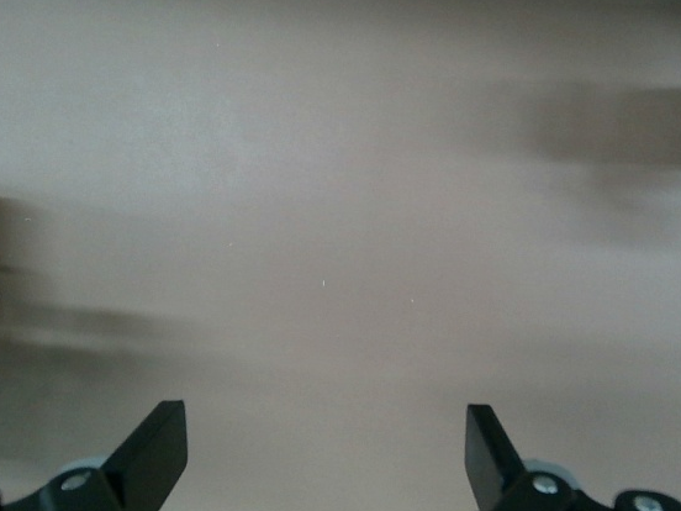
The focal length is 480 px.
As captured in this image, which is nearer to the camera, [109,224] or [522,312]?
[522,312]

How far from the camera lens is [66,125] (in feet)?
2.094

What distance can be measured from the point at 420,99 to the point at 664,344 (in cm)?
43.4

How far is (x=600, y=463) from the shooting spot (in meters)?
0.600

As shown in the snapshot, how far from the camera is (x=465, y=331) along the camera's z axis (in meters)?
0.604

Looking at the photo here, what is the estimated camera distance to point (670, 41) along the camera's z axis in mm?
546

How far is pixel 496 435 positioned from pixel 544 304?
512mm

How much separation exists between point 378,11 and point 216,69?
8.55 inches

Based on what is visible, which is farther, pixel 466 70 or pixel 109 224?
pixel 109 224

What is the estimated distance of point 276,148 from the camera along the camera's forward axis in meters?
0.611

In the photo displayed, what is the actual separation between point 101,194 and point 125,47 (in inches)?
7.61

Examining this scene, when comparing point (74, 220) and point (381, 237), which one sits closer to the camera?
point (381, 237)

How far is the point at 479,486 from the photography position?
0.423 ft

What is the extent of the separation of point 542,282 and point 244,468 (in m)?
0.462

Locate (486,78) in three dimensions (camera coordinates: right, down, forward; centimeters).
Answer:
(18.1, -21.9, 57.4)

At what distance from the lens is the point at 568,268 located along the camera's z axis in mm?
583

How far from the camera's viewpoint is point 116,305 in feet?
2.141

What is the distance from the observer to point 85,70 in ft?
2.063

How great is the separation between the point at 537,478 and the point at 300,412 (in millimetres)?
563

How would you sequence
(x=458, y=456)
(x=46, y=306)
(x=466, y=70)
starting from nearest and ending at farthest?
(x=466, y=70) < (x=458, y=456) < (x=46, y=306)

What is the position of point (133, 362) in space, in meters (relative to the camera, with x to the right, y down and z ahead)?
(-0.277, 0.143, 0.657)

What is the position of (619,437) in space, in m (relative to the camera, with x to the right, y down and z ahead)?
(0.357, 0.232, 0.595)

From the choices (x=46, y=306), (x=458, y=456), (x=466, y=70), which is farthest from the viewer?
(x=46, y=306)
